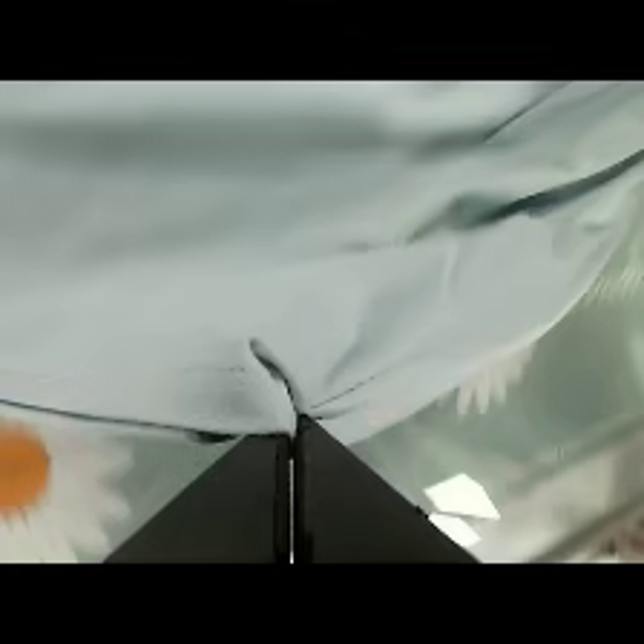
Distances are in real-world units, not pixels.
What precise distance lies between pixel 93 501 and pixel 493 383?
0.944ft

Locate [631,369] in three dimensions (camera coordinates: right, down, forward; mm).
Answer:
(274, 30, 572)

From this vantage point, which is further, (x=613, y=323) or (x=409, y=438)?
(x=613, y=323)

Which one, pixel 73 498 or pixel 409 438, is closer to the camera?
pixel 73 498

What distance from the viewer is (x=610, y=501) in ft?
1.88

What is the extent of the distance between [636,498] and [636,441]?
0.162ft

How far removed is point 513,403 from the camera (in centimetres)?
50.6

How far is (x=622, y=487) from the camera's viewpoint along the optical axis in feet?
1.91

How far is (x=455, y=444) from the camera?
1.579ft

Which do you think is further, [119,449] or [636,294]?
[636,294]

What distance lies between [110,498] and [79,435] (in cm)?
3.9

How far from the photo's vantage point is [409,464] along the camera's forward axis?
46.0cm

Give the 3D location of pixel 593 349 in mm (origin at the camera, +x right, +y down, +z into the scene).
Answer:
(232, 13, 545)

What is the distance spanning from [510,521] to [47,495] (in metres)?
0.34

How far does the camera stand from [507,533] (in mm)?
510

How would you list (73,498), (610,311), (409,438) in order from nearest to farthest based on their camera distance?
(73,498)
(409,438)
(610,311)

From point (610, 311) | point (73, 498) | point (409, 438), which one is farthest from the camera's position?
point (610, 311)

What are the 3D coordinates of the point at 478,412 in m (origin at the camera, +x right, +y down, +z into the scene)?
(0.126, 0.056, 0.489)

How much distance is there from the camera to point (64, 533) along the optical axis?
1.099 ft

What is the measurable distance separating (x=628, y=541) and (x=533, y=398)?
160mm

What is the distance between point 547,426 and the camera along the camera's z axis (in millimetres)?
526

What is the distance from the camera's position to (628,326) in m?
0.56

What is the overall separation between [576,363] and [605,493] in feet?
0.39
